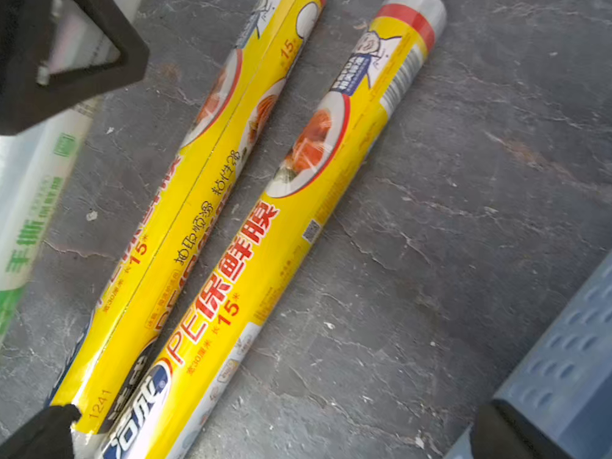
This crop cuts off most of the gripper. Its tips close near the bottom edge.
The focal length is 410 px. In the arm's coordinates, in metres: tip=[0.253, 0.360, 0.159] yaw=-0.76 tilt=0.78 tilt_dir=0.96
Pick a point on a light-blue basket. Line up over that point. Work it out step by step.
Light-blue basket: at (594, 365)
Going straight down, the gripper lands at: (310, 381)
Error right in the image ≈ 0.105 m
Error up in the image ≈ 0.013 m
Image right, in the arm's axes = (cos(yaw), sin(yaw)) = (cos(-0.76), sin(-0.76)) = (0.725, -0.689)
Image up, in the arm's axes = (-sin(yaw), cos(yaw)) = (0.689, 0.725)
Move = error right · image right + error up · image up = 0.105 · (0.725, -0.689) + 0.013 · (0.689, 0.725) = (0.085, -0.063) m
Target = tip + move = (0.253, 0.360) + (0.085, -0.063) = (0.338, 0.297) m
Distance to move = √(0.085² + (-0.063)²) = 0.106 m
Lined up already (within 0.02 m)? 0.106 ≥ 0.02, so no
